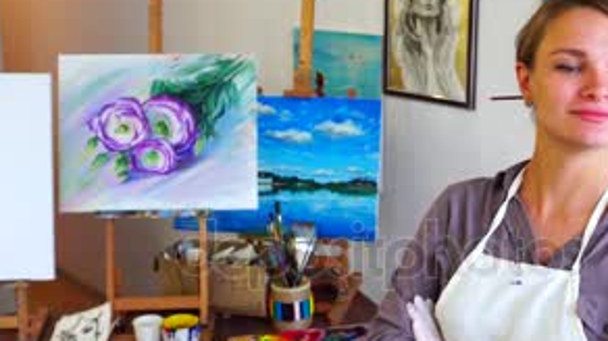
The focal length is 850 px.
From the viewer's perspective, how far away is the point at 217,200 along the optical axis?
210cm

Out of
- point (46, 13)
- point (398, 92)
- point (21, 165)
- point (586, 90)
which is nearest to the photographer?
point (586, 90)

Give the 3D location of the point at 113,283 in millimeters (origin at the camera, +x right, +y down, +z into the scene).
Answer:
(-458, 273, 2135)

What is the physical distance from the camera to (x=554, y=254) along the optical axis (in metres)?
1.12

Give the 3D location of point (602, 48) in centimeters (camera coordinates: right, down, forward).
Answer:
(38, -15, 104)

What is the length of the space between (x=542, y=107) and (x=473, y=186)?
200 millimetres

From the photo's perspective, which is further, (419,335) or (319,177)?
(319,177)

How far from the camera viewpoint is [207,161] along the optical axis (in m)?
2.10

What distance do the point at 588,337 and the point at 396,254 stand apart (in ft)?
4.93

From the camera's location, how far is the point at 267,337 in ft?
6.62

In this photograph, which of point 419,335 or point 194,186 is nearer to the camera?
point 419,335

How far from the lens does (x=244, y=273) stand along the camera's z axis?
210 centimetres

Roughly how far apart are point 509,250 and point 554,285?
0.30 ft

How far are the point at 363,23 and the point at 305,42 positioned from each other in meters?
0.29

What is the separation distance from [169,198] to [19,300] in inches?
15.7

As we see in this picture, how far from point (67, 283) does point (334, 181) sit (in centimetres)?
234

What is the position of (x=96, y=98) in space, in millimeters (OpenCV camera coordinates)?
(-489, -172, 2072)

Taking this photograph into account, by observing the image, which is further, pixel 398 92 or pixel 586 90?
pixel 398 92

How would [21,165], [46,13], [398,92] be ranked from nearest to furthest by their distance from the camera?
1. [21,165]
2. [398,92]
3. [46,13]

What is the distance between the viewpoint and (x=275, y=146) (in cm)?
236

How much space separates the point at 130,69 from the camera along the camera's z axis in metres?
2.08

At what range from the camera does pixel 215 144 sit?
2100mm

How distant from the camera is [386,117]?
2518mm
